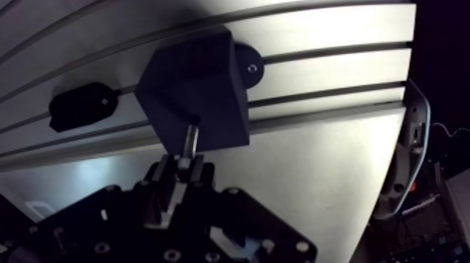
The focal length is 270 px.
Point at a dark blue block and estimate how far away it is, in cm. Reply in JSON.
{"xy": [189, 86], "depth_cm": 18.8}
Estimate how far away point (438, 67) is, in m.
1.188
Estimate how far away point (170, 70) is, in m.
0.203
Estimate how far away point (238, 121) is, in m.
0.208
